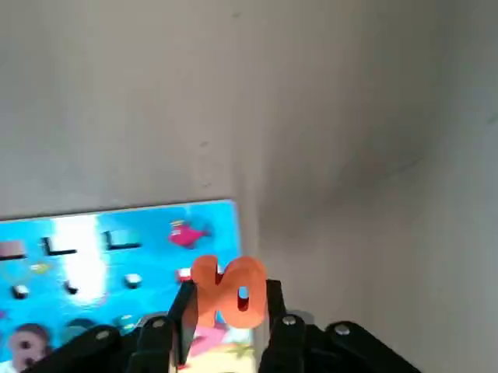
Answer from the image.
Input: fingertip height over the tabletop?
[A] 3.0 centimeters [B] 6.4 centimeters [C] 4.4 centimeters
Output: B
